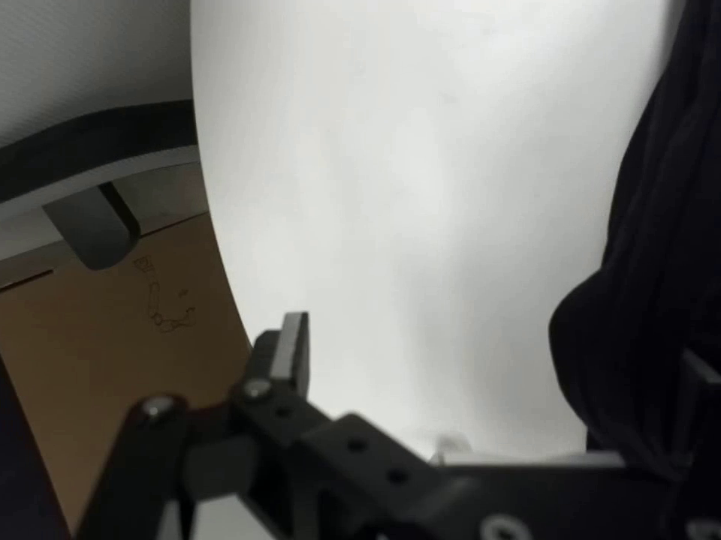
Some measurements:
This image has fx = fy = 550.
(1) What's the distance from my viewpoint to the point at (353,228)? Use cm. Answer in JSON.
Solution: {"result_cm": 34.8}
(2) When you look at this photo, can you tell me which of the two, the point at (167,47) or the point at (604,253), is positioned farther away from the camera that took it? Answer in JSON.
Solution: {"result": "point at (167,47)"}
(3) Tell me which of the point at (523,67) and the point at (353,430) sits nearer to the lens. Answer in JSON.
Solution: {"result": "point at (353,430)"}
